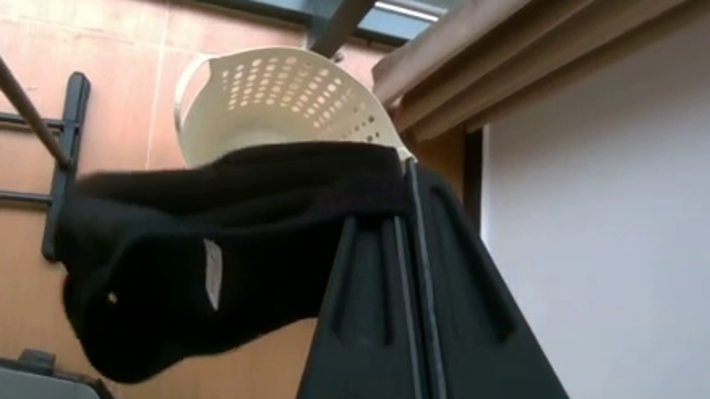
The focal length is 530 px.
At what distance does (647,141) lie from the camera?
956mm

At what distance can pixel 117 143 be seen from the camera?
1.19 meters

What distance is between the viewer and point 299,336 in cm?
127.3

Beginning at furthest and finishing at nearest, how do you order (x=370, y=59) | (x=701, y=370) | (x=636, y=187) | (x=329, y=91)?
1. (x=370, y=59)
2. (x=329, y=91)
3. (x=636, y=187)
4. (x=701, y=370)

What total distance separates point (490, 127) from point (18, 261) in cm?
116.5

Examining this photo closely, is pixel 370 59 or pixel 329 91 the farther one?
pixel 370 59

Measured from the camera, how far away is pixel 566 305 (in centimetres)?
109.3

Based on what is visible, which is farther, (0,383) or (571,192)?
(571,192)

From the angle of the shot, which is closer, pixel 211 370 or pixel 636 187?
pixel 636 187

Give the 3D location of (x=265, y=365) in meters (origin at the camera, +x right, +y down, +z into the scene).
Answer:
(-0.213, 0.392, 1.233)

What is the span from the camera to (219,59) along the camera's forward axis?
0.92 metres

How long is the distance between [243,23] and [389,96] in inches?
16.98

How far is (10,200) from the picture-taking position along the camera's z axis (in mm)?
1099

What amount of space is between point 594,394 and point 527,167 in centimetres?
52.6

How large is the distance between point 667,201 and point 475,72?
0.42 metres

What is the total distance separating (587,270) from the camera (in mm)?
1053

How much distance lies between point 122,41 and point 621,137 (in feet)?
3.67

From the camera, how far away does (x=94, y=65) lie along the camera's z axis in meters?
1.21

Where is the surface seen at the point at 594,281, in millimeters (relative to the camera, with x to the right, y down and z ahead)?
(476, 164, 1036)

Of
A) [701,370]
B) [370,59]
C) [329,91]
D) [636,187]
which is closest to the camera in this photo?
[701,370]

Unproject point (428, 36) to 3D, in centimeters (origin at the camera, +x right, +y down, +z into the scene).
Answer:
(15.6, -34.6, 111.5)

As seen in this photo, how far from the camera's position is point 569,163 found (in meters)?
1.14

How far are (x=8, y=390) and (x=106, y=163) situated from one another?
51.3cm
